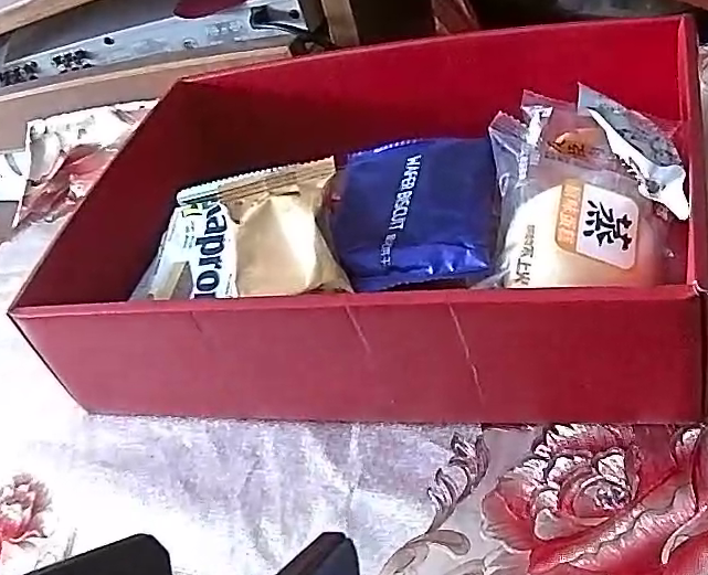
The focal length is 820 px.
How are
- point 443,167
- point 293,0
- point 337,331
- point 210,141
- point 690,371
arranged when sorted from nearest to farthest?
point 690,371
point 337,331
point 443,167
point 210,141
point 293,0

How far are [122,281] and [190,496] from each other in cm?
12.4

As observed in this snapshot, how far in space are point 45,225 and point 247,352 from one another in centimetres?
28.8

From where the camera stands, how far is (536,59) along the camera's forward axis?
383mm

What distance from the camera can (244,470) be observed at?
1.073 feet

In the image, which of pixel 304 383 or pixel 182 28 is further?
pixel 182 28

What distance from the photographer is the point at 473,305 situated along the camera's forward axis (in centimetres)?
25.5

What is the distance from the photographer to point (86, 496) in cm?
34.4

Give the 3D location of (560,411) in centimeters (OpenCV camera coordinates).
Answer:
(7.3, 4.4, 28.3)

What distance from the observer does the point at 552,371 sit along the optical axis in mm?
269

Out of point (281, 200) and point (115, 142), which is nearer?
point (281, 200)

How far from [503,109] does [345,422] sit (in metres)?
0.179

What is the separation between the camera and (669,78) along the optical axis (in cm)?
36.8

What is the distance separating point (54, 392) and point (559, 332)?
0.267 metres

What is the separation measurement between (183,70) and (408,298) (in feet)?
1.097

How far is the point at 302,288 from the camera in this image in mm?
313

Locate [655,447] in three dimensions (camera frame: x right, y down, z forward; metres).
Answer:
(0.105, 0.056, 0.272)

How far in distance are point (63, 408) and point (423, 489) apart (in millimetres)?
196

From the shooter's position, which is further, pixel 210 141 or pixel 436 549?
pixel 210 141

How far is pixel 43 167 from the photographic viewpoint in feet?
1.986

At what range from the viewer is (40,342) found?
346mm

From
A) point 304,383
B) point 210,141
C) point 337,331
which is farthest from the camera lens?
point 210,141

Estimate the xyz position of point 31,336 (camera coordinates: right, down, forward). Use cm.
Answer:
(-14.4, 1.8, 34.5)
